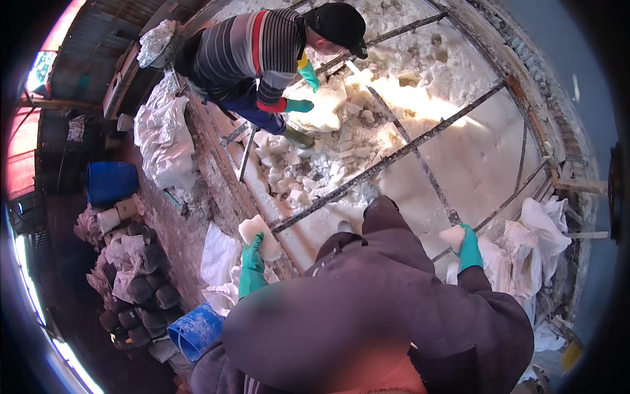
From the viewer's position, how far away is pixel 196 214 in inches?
75.56

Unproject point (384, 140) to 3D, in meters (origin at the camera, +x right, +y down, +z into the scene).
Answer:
(0.480, -0.378, 1.322)

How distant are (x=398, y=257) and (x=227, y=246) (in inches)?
70.54

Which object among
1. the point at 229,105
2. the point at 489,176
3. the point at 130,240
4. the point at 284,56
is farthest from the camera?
the point at 130,240

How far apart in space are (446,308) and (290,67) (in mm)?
756

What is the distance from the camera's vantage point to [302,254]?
147.4 centimetres

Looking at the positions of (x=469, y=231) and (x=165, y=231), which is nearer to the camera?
(x=469, y=231)

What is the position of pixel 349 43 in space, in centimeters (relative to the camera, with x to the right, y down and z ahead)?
(12.0, -53.3, 56.2)

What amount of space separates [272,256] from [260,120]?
0.722m

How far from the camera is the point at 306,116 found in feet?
4.126

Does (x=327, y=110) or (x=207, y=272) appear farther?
(x=207, y=272)

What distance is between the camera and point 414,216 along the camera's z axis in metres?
1.267

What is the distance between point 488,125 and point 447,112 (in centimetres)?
38.8

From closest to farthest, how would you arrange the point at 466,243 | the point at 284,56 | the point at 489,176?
the point at 466,243 < the point at 284,56 < the point at 489,176

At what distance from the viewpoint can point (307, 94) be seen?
1.183 m

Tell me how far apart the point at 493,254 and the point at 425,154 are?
32.72 inches

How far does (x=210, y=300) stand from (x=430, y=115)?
7.235ft

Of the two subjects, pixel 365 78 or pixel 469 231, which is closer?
pixel 469 231

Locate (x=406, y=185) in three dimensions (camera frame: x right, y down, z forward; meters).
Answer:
(0.618, -0.065, 1.287)

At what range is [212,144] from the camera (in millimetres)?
1508

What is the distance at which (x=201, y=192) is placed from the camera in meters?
1.867

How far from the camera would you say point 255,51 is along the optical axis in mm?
522

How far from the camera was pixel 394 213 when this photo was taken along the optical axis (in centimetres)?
71.0
